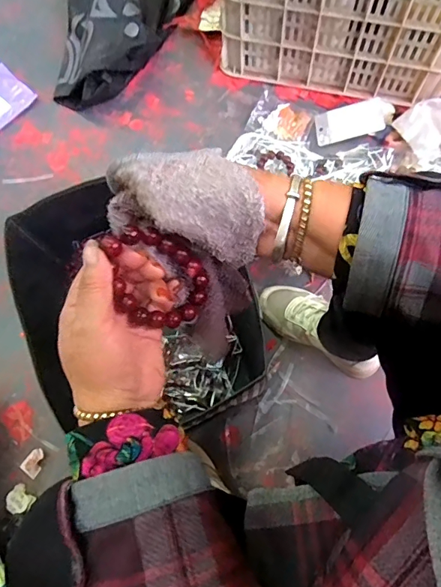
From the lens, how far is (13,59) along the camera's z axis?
42.09 inches

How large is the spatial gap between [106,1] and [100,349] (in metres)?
0.937

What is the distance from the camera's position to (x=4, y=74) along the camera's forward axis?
3.450ft

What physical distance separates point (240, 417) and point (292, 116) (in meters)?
0.639

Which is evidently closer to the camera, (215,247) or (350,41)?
(215,247)

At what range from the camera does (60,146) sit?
3.281ft

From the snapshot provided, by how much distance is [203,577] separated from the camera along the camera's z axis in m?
0.255

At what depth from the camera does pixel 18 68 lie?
1.058m

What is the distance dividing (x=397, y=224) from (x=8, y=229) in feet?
2.072

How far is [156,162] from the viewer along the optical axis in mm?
297

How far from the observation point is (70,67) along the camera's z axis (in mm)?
1027

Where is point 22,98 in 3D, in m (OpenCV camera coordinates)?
(-0.448, -0.438, 1.028)

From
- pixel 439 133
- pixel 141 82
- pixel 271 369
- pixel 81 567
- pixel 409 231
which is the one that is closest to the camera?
pixel 81 567

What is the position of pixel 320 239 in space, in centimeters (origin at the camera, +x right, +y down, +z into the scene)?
(7.2, -3.8, 31.3)

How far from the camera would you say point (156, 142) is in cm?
95.6

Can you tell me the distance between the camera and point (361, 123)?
0.944m

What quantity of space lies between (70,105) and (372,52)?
656mm

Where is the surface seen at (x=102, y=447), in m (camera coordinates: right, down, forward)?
(-0.074, 0.097, 0.269)

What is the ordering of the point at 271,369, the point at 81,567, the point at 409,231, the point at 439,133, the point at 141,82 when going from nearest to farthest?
the point at 81,567 < the point at 409,231 < the point at 271,369 < the point at 439,133 < the point at 141,82

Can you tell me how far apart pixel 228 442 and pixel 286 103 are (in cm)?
72.2

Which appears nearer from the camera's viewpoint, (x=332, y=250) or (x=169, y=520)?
(x=169, y=520)

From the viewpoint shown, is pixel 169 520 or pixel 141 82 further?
pixel 141 82

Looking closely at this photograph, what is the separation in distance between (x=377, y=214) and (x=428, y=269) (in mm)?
50
